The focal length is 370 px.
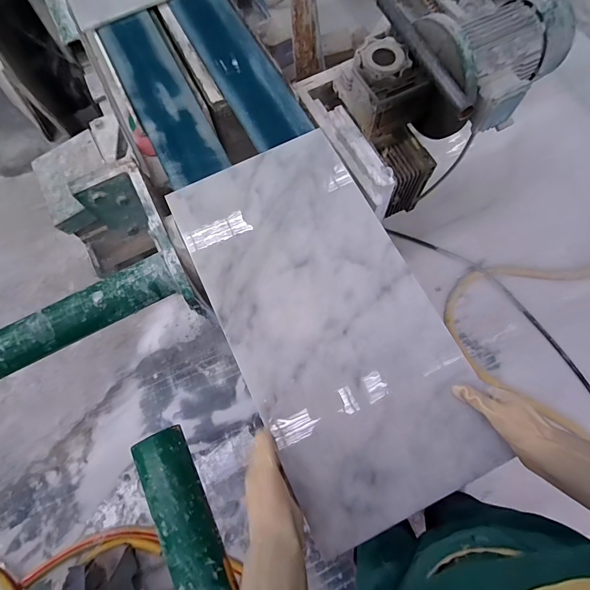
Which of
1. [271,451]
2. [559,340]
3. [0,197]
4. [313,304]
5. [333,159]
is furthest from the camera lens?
[0,197]

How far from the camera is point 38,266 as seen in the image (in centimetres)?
140.4

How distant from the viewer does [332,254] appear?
0.593 metres

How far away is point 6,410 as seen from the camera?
1.223m

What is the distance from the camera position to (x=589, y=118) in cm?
154.5

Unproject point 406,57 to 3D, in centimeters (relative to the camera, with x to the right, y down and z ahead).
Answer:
(18.9, -40.6, 63.1)

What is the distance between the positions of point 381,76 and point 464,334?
1004mm

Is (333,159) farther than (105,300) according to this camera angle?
No

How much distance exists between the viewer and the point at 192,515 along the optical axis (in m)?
0.580

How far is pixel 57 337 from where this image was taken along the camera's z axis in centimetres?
71.1

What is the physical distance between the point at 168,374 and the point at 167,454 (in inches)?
28.26

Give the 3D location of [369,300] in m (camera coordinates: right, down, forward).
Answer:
(0.115, 0.009, 0.568)

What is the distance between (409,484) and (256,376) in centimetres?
25.2

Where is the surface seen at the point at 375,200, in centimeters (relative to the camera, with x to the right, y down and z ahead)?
(14.9, -17.4, 68.0)

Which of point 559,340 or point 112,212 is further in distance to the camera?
point 559,340

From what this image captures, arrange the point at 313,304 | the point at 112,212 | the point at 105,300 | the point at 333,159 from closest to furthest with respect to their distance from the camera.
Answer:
1. the point at 313,304
2. the point at 333,159
3. the point at 105,300
4. the point at 112,212

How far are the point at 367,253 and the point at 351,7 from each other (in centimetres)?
181.4

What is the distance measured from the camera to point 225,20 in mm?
769

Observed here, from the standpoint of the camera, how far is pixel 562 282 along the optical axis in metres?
1.334

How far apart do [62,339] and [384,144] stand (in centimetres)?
74.3

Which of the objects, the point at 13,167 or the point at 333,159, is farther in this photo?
the point at 13,167

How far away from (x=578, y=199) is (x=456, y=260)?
0.739 metres

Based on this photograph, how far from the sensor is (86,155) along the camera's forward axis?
1125 mm
